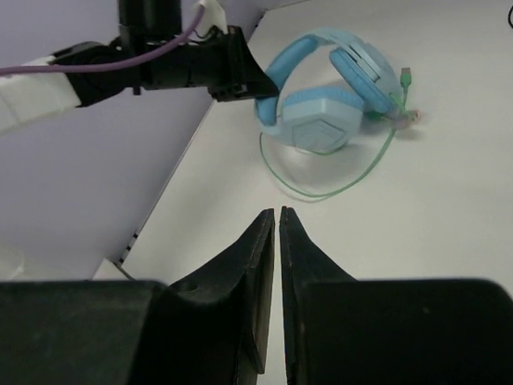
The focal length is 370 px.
[request] is the padded earcup at (343, 62) on the gripper's right side
[reply] yes
[request] what's the forward distance to the padded earcup at (343, 62) from the fingertips along the approach axis
Use millimetres.
[reply] 313 millimeters
[request] How far must the arm move sideways so the gripper is aligned with the headphones at (319, 120), in millimetres?
[reply] right by 40 millimeters
